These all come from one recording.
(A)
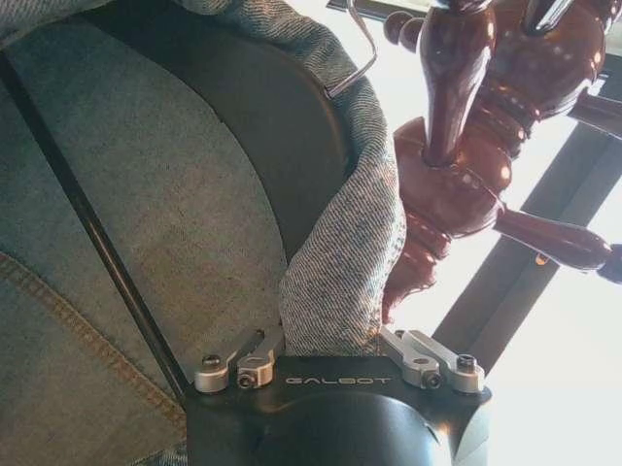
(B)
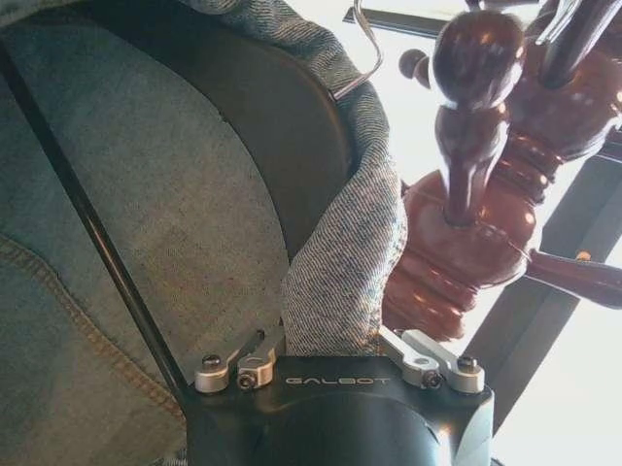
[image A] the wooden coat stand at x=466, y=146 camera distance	236 millimeters
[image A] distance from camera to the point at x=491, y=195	235 millimeters
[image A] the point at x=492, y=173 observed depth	237 millimeters
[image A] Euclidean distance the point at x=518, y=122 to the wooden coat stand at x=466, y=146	40 millimeters
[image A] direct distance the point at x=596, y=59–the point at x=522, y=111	50 millimeters
